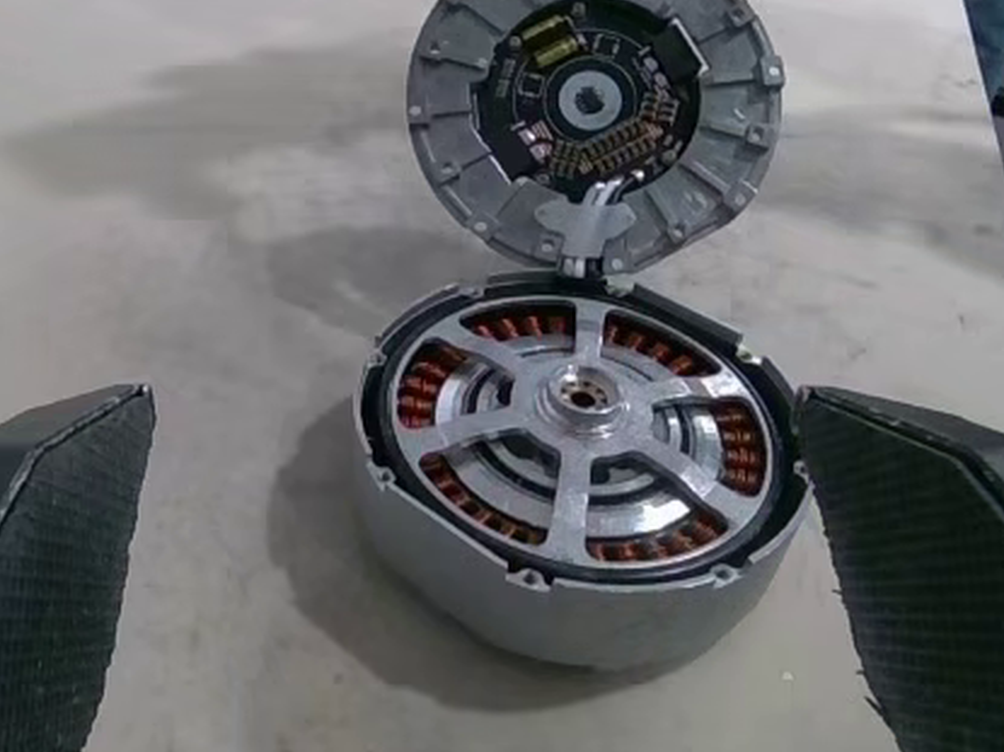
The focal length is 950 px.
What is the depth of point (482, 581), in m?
0.157
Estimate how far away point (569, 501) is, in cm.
16.0
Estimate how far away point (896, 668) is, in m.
0.083
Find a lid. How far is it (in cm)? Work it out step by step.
Pixel: (593, 76)
Endpoints: (431, 185), (753, 13)
Apparent span = √((753 - 431)² + (185 - 13)²) = 365 px
Real span ≈ 7.8 cm
Depth = focal length · real span / apparent span = 950 · 7.8 / 365 = 20.3 cm
